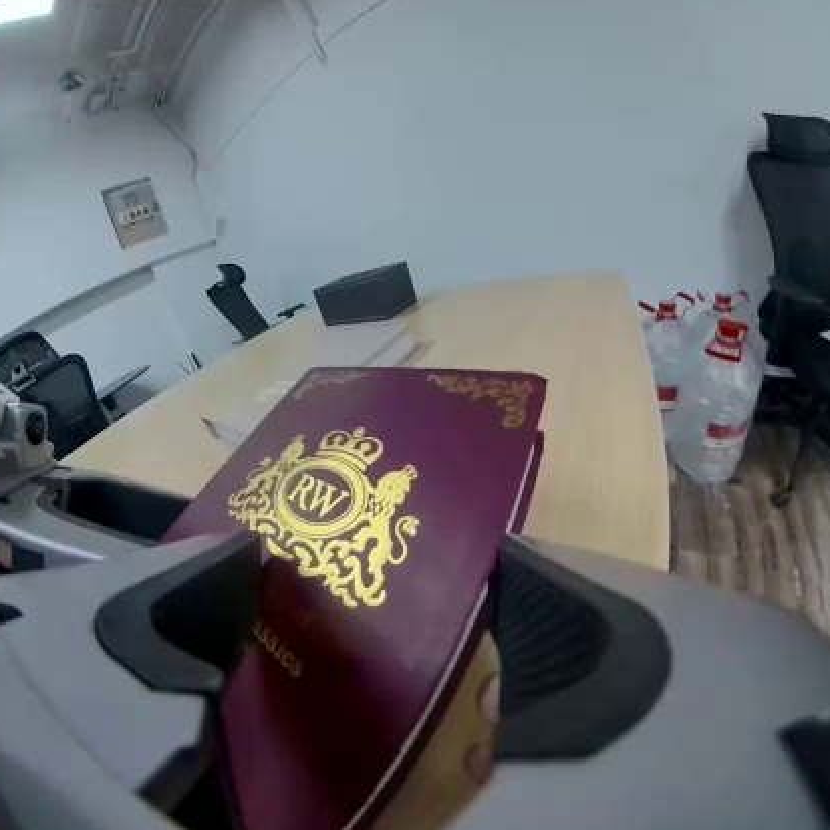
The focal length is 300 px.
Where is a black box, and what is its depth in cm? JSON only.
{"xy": [375, 295], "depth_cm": 60.5}
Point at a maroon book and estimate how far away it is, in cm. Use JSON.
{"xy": [381, 484], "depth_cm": 9.9}
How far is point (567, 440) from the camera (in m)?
0.192
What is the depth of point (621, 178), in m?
0.836
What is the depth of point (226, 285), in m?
1.948
